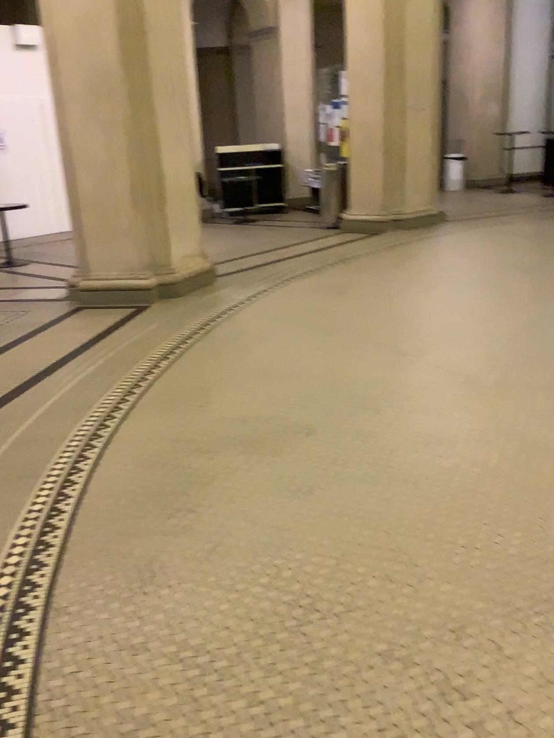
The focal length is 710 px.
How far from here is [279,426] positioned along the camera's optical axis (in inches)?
137

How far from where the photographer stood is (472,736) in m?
1.66

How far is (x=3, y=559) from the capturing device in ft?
8.15

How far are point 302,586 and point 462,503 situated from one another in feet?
2.57

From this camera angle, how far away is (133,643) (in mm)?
2034

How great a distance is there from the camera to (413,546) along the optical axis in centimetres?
243

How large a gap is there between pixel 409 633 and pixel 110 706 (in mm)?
842

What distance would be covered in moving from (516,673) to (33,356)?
3.85m

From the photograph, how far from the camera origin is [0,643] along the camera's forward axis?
207 centimetres

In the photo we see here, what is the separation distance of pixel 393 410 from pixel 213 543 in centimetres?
142

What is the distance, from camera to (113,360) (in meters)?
4.67

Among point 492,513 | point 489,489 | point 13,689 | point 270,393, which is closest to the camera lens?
point 13,689

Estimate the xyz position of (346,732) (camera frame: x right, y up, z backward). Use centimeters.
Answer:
(17, -88, -169)

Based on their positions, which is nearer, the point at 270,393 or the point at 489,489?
the point at 489,489

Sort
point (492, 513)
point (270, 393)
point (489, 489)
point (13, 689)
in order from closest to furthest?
point (13, 689), point (492, 513), point (489, 489), point (270, 393)

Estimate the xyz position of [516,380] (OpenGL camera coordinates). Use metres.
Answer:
(1.34, -0.06, -3.94)

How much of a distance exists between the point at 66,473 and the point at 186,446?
1.81 feet

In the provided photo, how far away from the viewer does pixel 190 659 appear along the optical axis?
1953 millimetres

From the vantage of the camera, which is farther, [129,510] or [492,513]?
[129,510]

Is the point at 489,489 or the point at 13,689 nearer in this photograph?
the point at 13,689

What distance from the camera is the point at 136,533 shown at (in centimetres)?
261

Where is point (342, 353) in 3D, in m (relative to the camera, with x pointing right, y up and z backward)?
(0.42, 0.10, -4.54)

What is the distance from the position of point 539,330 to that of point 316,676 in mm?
3555
